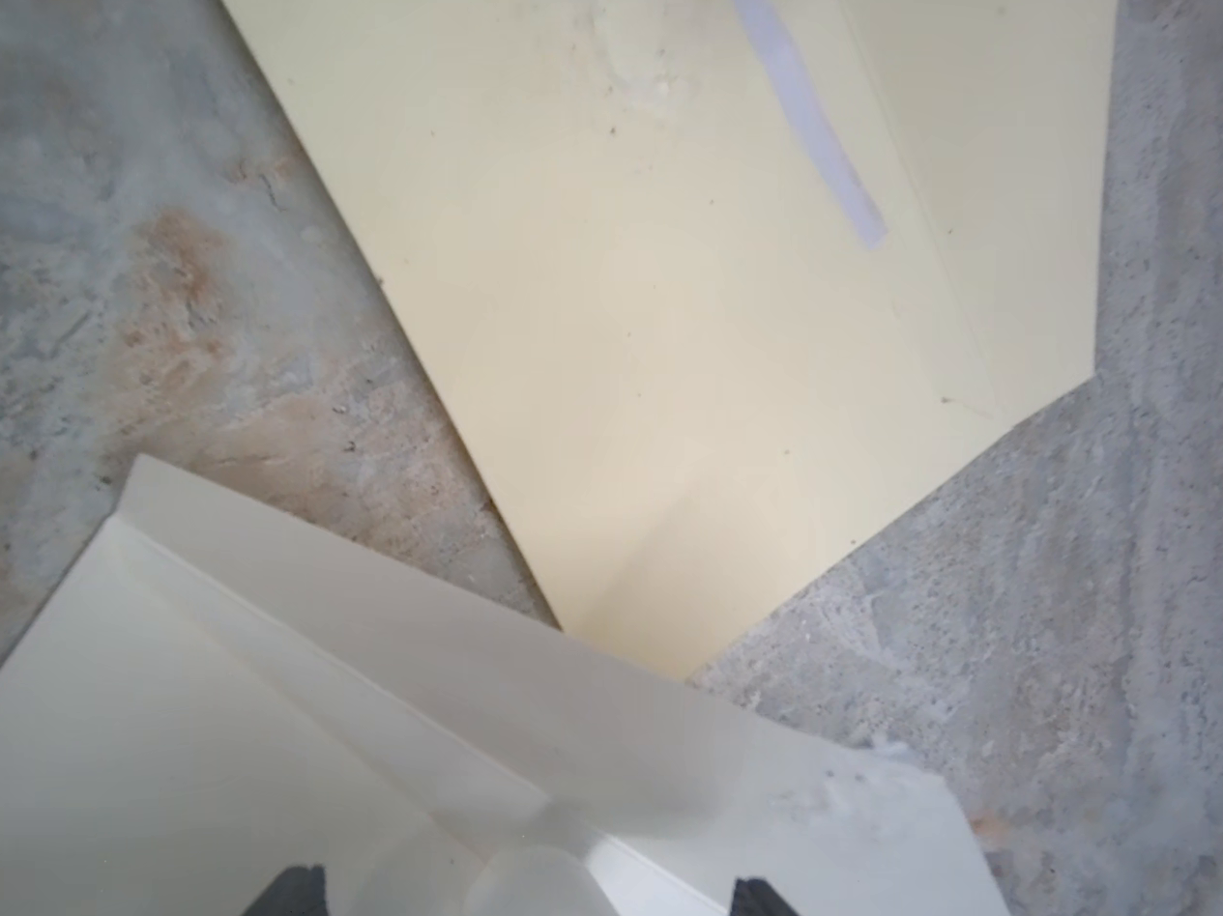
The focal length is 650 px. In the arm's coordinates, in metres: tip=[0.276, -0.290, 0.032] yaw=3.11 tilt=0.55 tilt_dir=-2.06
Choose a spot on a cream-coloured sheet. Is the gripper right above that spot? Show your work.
Cream-coloured sheet: at (718, 383)
Spot straight below the gripper: (491, 834)
Offset right in the picture: about 0.044 m
Offset up in the picture: about 0.076 m
Picture right, in the arm's axes = (cos(yaw), sin(yaw)) = (cos(3.11), sin(3.11)) = (-1.000, 0.032)
Picture up, in the arm's axes = (-sin(yaw), cos(yaw)) = (-0.032, -1.000)
Move = offset right * picture right + offset up * picture up = 0.044 * (-1.000, 0.032) + 0.076 * (-0.032, -1.000) = (-0.046, -0.075) m
Goal = tip + move = (0.276, -0.290) + (-0.046, -0.075) = (0.230, -0.365) m
Length of the move = sqrt((-0.046)^2 + (-0.075)^2) = 0.088 m
Lined up (within 0.02 m)? 0.088 >= 0.02, so no
